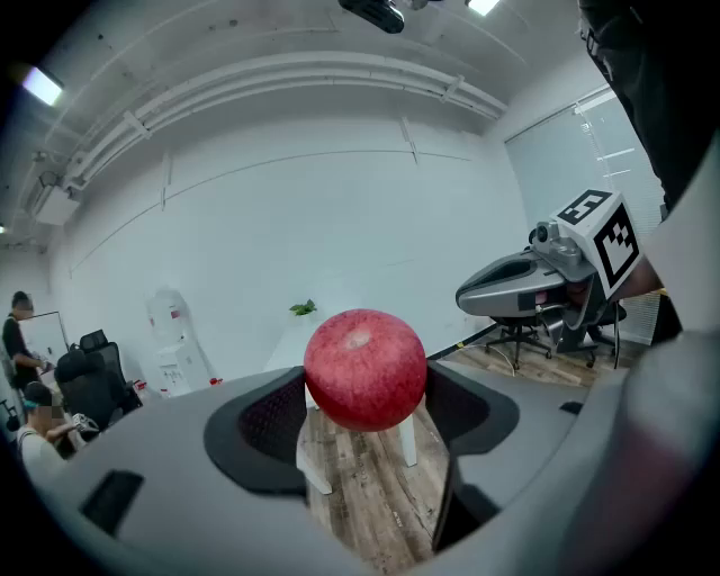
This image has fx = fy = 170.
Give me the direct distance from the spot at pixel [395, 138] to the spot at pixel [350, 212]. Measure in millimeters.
It's about 919 mm.
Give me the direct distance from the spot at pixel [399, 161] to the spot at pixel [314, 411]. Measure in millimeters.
It's about 2360 mm.
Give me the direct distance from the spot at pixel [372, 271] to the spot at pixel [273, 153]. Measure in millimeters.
It's about 1329 mm.
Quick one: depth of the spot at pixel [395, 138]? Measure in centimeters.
Looks like 131.4 cm.
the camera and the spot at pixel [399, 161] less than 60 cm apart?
No.
